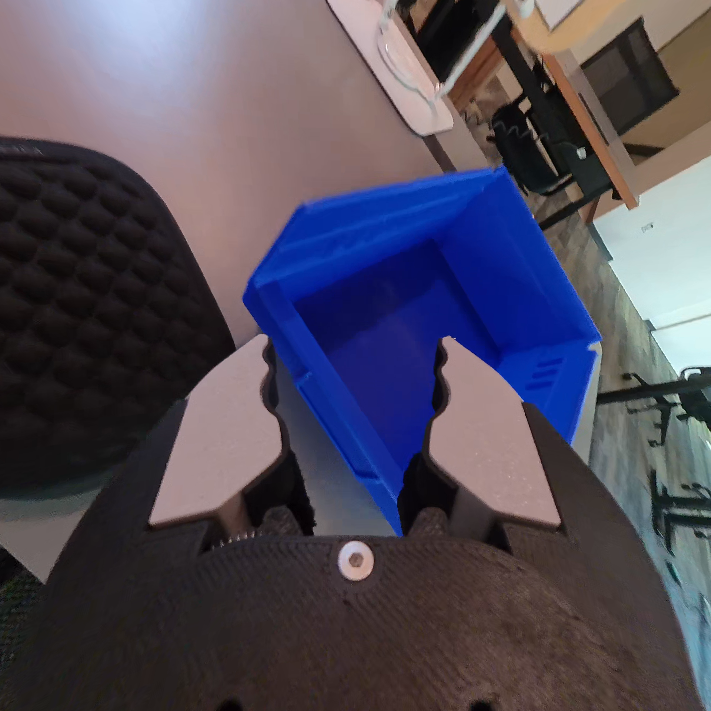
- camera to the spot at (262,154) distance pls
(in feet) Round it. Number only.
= 1
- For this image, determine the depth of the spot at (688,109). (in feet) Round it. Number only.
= 13
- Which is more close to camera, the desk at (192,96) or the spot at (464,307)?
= desk at (192,96)
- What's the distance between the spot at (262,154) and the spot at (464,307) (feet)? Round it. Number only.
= 1
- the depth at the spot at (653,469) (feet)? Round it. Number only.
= 8
